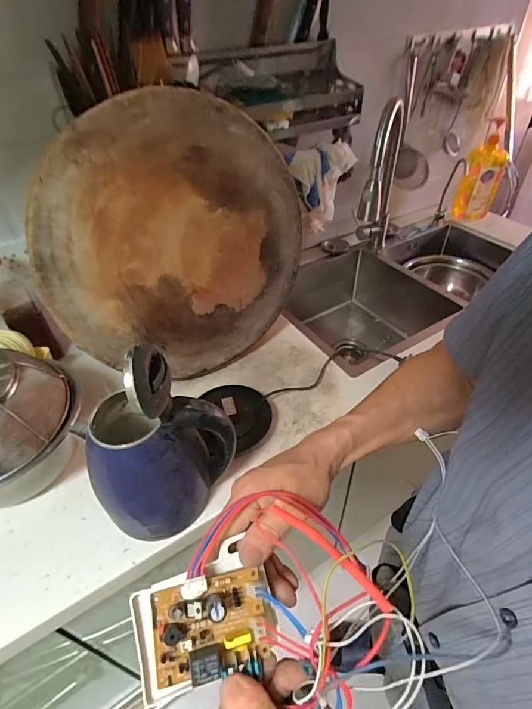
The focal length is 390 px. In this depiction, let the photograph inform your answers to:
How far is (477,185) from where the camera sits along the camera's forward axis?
1.231 meters

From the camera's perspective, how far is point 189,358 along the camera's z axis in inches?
30.25

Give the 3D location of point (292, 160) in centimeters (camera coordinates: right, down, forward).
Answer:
(5.7, -42.0, 83.6)

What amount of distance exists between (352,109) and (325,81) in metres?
0.225

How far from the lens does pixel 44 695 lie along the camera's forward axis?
3.506ft

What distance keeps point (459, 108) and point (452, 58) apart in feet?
0.491

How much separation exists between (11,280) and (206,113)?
1.618 ft

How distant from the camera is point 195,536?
0.600 m

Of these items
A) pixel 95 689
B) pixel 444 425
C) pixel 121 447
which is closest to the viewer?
pixel 444 425

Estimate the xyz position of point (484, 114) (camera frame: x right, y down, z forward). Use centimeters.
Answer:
(68.6, -75.5, 121.1)

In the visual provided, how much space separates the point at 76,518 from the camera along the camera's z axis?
0.604 m

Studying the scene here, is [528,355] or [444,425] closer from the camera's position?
[528,355]

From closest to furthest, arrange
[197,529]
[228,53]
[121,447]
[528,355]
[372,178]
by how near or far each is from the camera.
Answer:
[528,355] → [121,447] → [197,529] → [228,53] → [372,178]

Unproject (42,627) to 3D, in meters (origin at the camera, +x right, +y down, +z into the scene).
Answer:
(-0.293, 0.358, 0.507)

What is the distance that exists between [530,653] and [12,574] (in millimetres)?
625

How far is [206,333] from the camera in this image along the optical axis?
0.765 m

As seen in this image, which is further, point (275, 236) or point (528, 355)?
point (275, 236)

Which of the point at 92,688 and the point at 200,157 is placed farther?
the point at 92,688

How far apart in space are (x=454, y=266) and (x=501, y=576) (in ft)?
3.850

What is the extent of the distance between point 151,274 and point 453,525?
1.831 ft

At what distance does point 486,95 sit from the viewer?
1.189m

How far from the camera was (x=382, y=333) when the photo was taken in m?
1.218

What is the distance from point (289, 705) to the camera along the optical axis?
0.265m
